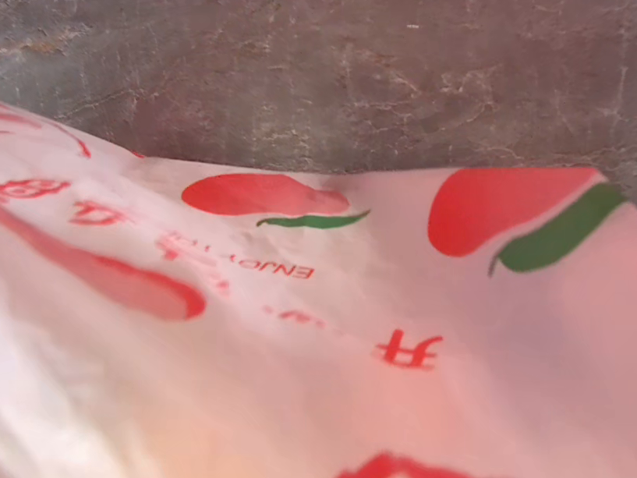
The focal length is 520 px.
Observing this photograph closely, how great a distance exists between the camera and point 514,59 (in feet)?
0.809

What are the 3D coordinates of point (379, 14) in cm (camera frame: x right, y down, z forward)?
(3.4, -11.1, 27.4)

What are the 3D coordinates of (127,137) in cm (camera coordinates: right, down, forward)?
(-10.5, -5.4, 32.1)

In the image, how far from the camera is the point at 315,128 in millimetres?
281

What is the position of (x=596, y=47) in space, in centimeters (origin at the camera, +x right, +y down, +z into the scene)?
(13.4, -8.7, 23.3)

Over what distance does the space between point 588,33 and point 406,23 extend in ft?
0.297

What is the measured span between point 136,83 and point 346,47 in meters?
0.125

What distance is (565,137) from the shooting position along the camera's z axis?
23.5 cm

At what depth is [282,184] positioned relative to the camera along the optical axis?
0.855 feet

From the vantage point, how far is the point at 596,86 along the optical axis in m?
0.231

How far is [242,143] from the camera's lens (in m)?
0.295

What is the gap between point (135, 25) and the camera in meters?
0.326

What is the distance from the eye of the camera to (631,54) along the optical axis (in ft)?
0.744

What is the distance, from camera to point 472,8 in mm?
256
